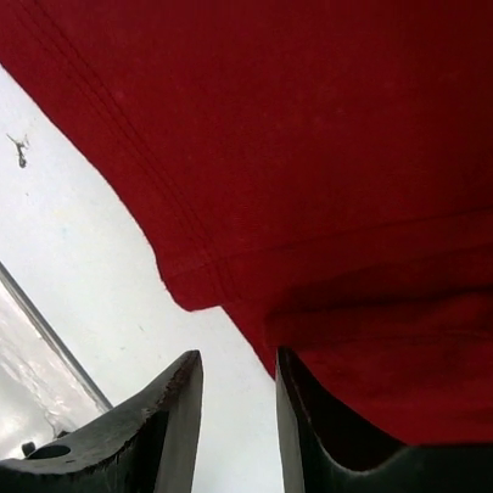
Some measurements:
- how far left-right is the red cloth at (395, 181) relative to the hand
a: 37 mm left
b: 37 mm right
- b
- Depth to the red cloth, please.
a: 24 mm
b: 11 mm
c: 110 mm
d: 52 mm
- c
